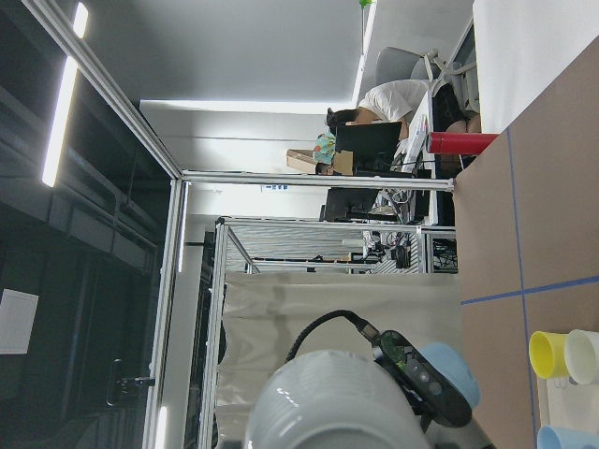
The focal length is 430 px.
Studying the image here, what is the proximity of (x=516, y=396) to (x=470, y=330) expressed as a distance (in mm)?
294

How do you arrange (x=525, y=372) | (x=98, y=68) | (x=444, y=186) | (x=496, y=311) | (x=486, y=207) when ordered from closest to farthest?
(x=98, y=68) < (x=525, y=372) < (x=496, y=311) < (x=486, y=207) < (x=444, y=186)

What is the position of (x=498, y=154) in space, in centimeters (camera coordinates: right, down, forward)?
(50.5, -17.5, 110.5)

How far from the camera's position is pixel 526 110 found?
3.156 feet

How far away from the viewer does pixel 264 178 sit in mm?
1448

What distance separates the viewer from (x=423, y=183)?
1.41 m

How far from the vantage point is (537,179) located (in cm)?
90.9

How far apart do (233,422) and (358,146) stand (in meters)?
1.44

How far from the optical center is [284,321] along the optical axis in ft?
6.29

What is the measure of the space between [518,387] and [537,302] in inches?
8.29

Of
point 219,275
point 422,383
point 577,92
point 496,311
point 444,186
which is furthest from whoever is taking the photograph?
point 219,275

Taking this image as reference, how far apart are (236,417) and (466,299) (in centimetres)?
109.5

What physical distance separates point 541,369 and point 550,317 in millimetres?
171

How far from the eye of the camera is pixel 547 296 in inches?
33.68

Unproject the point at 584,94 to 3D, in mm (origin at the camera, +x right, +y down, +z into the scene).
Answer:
(499, -227, 757)

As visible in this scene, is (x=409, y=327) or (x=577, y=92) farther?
(x=409, y=327)

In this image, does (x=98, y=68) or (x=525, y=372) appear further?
(x=525, y=372)

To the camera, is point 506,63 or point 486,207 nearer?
point 486,207

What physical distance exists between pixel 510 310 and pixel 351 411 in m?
0.88

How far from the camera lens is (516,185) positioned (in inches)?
39.45

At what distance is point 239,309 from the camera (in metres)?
1.93

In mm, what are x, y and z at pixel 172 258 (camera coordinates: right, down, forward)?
(-403, 112, 1362)

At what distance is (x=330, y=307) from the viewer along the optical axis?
192.6 centimetres
